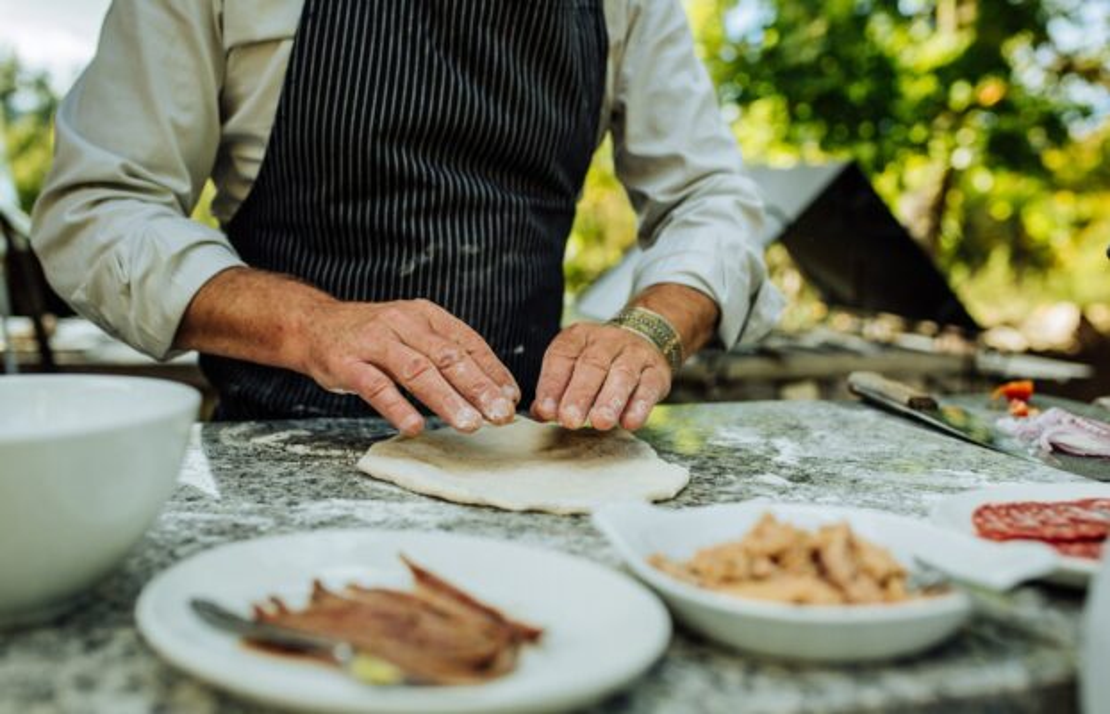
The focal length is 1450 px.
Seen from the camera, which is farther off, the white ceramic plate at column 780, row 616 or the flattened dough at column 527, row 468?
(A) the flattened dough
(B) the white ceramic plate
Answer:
A
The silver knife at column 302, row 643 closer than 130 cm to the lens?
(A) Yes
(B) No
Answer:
A
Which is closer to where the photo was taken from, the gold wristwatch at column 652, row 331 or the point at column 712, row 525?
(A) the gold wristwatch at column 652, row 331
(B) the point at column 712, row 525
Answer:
B
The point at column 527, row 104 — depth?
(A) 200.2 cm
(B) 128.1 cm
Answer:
B
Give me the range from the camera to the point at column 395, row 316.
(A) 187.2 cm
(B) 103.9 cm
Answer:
B
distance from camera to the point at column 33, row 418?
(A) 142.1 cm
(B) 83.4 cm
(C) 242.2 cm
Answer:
B
